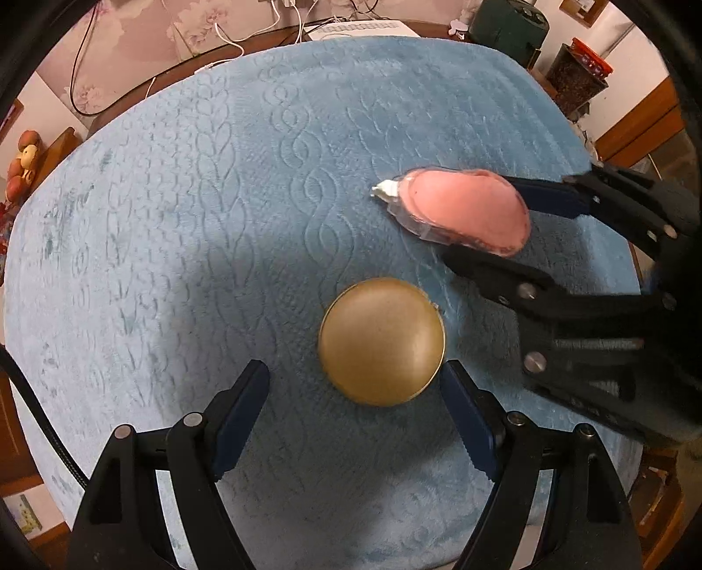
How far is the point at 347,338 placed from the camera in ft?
0.345

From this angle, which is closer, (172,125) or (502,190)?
(502,190)

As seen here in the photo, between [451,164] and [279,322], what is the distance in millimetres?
127

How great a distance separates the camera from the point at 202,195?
0.125m

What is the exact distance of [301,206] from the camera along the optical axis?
0.417ft

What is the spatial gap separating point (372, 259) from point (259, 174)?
76 millimetres

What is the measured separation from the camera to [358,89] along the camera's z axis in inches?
5.58

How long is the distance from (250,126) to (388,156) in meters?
0.086

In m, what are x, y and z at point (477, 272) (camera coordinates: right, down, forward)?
(0.052, -0.009, 0.105)

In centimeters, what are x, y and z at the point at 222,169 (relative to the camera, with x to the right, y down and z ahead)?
(-7.3, -7.0, 12.8)

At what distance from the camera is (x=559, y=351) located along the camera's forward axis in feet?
0.219

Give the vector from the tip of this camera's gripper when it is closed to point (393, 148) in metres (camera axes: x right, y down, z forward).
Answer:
(0.024, -0.116, 0.005)

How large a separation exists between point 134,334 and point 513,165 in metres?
0.252

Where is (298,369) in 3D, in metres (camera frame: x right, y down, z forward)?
(-0.024, 0.034, 0.116)

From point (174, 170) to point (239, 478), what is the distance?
0.587ft

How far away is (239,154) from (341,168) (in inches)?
2.38

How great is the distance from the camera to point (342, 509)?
10.6 cm

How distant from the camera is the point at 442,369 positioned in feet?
0.360

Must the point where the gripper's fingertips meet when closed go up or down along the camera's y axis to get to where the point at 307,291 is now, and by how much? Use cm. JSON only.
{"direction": "up", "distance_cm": 3.6}

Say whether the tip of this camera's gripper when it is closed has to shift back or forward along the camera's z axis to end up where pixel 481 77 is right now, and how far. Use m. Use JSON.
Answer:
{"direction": "forward", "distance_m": 0.023}

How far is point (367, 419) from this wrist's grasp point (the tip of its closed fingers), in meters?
0.029

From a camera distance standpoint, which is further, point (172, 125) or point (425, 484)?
point (172, 125)

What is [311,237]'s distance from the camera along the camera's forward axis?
0.125m

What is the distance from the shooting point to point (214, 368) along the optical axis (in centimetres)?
11.4

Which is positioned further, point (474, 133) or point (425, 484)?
point (474, 133)
